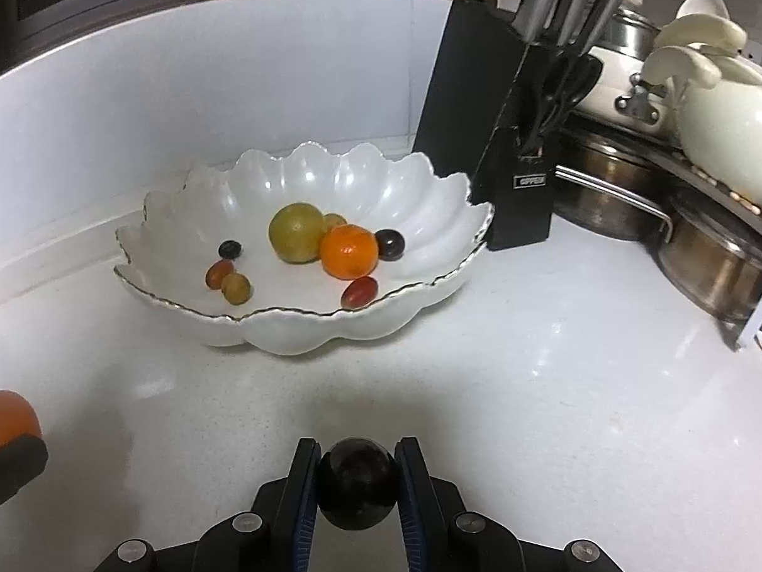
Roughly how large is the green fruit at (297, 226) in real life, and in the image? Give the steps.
Real span ~ 5.0 cm
Edges: (287, 262), (304, 203)
Apparent span = sqrt((304 - 287)**2 + (262 - 203)**2) = 61 px
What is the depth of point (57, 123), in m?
0.254
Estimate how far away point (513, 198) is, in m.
0.315
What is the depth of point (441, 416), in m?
0.218
